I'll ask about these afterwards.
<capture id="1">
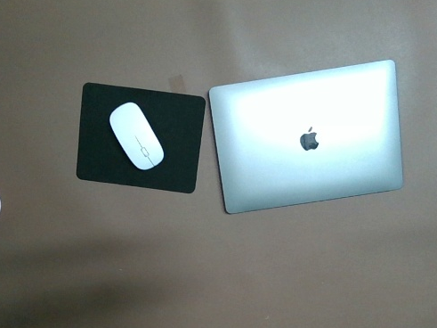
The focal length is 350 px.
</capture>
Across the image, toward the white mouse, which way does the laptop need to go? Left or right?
Left
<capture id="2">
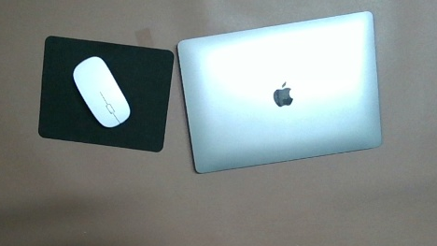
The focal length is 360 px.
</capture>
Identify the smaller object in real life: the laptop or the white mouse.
The white mouse
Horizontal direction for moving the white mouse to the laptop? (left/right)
Right
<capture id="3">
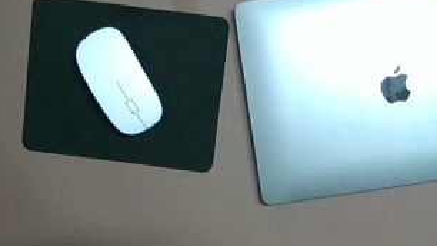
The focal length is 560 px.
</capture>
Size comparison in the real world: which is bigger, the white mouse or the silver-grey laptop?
The silver-grey laptop
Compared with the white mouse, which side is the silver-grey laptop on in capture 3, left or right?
Right
